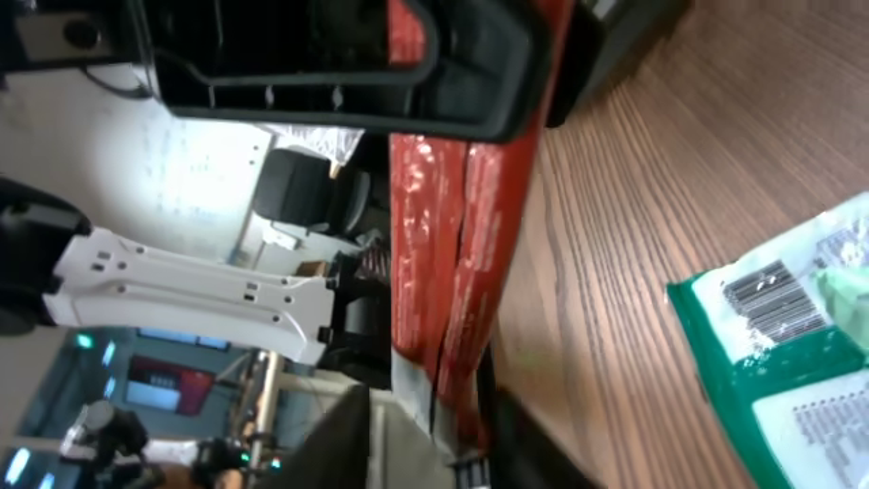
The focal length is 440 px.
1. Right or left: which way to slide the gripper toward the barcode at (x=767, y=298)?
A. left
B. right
B.
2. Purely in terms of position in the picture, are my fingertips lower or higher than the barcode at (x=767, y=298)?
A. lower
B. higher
A.
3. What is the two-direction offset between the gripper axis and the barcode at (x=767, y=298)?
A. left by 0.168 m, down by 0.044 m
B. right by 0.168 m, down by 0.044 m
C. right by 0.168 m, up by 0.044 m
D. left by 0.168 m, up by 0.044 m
B.
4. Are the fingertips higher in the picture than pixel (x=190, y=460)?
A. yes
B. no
A.
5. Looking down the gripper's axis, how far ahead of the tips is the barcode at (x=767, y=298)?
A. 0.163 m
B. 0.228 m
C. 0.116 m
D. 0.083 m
C.
